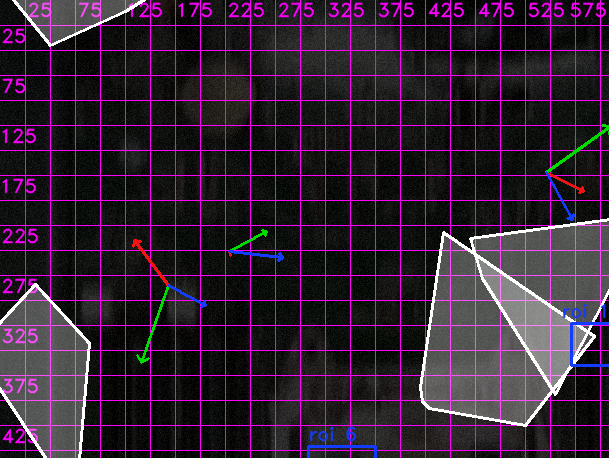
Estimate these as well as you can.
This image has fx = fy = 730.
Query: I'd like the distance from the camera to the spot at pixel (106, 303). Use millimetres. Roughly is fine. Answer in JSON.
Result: {"value_mm": 181}
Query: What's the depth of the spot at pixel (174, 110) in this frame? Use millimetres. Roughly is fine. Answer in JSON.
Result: {"value_mm": 196}
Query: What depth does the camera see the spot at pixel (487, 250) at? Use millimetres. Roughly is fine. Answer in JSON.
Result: {"value_mm": 192}
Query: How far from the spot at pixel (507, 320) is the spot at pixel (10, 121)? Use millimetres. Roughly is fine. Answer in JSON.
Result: {"value_mm": 131}
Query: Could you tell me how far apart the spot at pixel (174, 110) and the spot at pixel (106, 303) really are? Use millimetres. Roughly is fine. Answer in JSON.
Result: {"value_mm": 53}
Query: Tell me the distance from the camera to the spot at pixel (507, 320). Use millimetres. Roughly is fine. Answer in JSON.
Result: {"value_mm": 190}
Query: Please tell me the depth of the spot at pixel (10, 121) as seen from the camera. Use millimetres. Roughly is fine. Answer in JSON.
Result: {"value_mm": 175}
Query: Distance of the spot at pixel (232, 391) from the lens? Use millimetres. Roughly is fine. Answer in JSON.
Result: {"value_mm": 192}
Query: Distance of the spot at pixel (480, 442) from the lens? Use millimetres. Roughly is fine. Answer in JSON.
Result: {"value_mm": 181}
